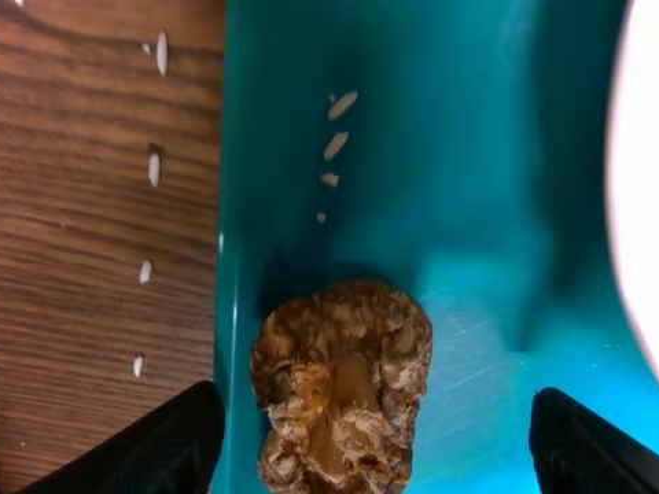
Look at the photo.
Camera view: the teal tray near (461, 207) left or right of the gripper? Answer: Right.
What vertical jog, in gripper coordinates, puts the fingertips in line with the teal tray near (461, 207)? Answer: 1.5 inches up.
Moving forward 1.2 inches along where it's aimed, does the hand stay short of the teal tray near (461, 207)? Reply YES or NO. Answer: NO.
